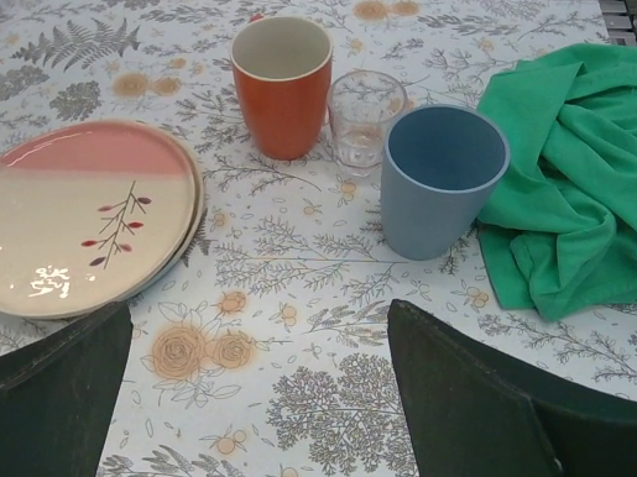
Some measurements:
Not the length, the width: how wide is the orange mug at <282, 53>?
approximately 73 mm

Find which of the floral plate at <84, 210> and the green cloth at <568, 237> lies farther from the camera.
the floral plate

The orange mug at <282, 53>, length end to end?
approximately 118 mm

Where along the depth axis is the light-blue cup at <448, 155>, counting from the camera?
approximately 353 mm

